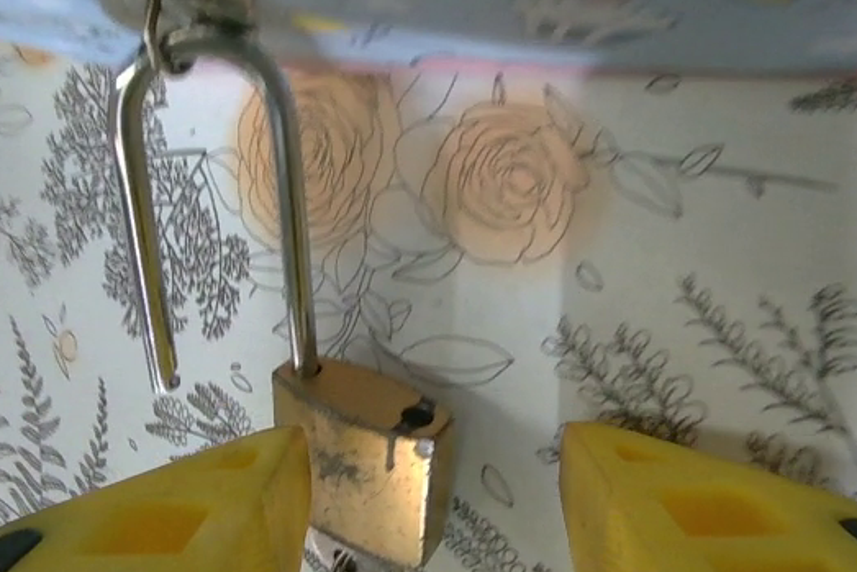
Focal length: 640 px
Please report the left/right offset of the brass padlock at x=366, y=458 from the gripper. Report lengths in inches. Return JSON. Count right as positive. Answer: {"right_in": -0.4}
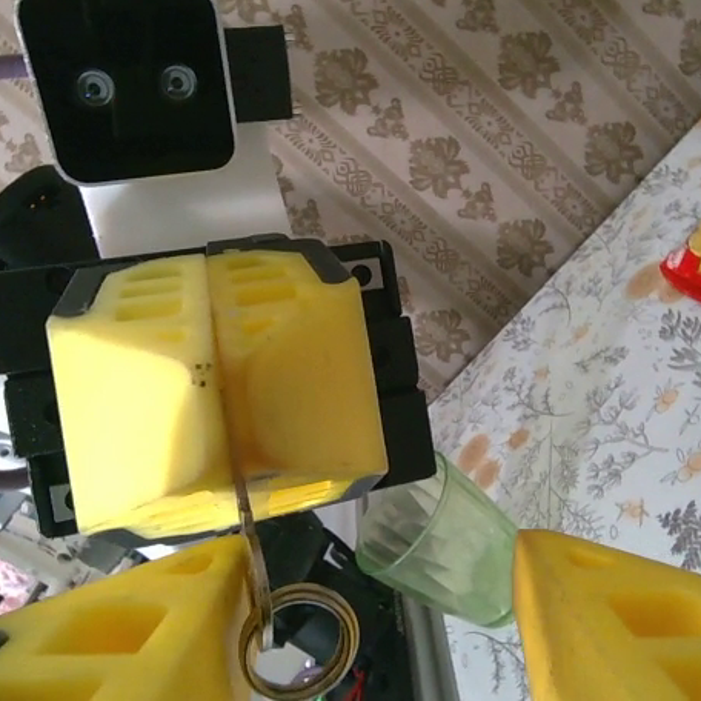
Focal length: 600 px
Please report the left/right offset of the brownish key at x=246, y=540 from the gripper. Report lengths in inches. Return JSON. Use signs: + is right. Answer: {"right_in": -0.8}
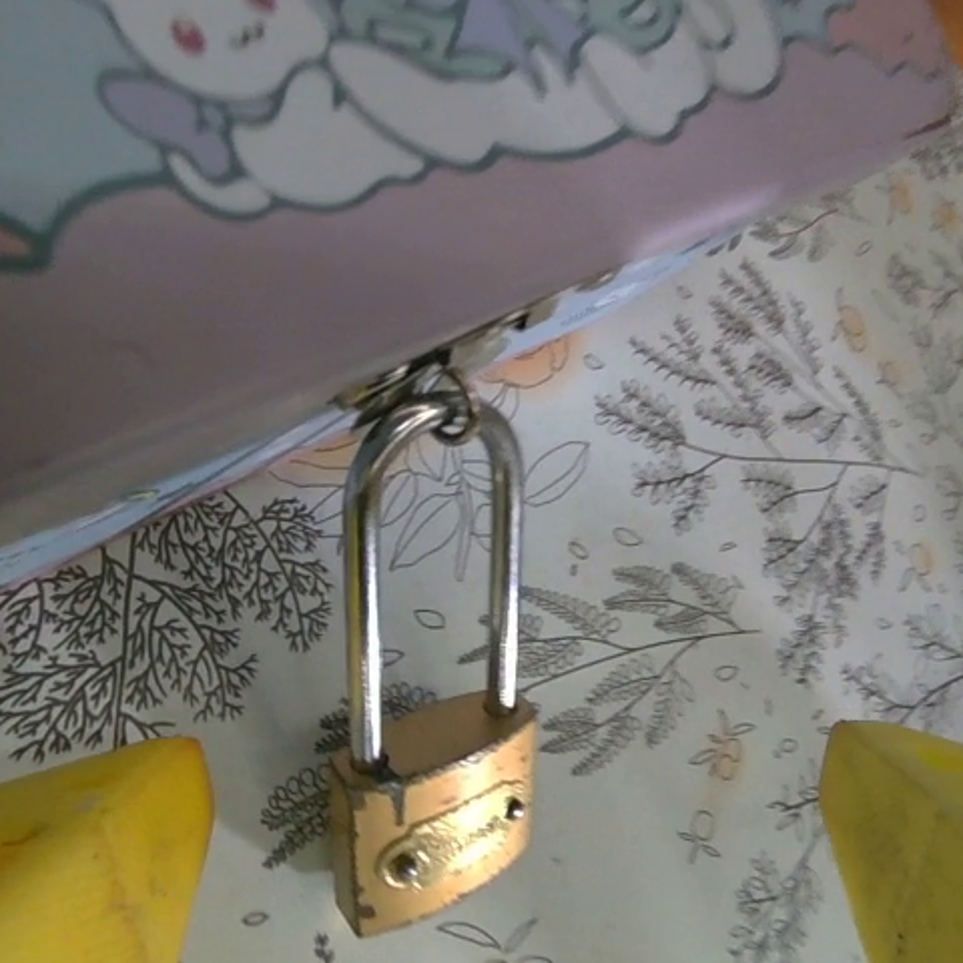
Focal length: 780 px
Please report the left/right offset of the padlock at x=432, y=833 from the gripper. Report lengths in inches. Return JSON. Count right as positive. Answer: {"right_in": -0.4}
